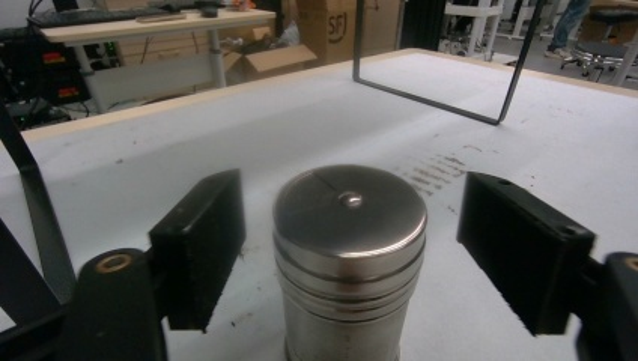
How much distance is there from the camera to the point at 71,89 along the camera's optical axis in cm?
210.8

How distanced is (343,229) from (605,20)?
3686 millimetres

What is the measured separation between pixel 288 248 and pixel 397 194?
0.03m

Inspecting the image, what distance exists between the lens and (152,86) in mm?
1538

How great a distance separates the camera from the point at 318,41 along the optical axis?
2434mm

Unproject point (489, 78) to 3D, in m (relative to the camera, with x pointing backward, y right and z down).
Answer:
(-0.455, 0.238, -0.144)

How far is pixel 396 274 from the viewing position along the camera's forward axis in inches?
3.00

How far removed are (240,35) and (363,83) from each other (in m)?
2.19

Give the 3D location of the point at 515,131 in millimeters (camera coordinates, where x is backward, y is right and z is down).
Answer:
(-309, 186, -47)

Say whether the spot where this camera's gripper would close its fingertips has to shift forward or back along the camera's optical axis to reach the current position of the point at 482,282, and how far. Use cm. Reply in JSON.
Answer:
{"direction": "forward", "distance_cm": 4.8}

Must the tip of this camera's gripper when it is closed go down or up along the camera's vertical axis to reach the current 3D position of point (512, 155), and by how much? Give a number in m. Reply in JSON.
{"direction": "up", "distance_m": 0.029}

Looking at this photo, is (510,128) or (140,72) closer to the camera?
(510,128)

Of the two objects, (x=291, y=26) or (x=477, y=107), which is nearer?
(x=477, y=107)

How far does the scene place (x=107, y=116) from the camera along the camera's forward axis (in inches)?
13.40

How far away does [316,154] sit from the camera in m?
0.27

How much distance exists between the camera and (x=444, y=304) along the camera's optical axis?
15.1cm

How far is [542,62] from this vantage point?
10.158ft

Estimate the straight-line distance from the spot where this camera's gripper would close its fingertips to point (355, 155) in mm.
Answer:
158

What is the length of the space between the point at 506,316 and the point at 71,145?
343 millimetres

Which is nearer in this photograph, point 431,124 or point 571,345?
point 571,345

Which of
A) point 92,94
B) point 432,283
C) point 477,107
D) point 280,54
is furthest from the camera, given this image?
point 280,54

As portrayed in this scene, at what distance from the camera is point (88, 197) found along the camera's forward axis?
21.8 cm

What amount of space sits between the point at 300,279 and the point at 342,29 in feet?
8.78

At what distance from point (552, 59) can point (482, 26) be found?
1.33 metres

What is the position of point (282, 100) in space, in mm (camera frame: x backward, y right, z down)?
(-378, -43, -94)

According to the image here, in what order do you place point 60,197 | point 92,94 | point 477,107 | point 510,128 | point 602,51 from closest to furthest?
1. point 60,197
2. point 510,128
3. point 477,107
4. point 92,94
5. point 602,51

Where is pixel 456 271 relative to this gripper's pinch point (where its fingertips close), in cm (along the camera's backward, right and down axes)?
(-5.4, 6.1, 3.9)
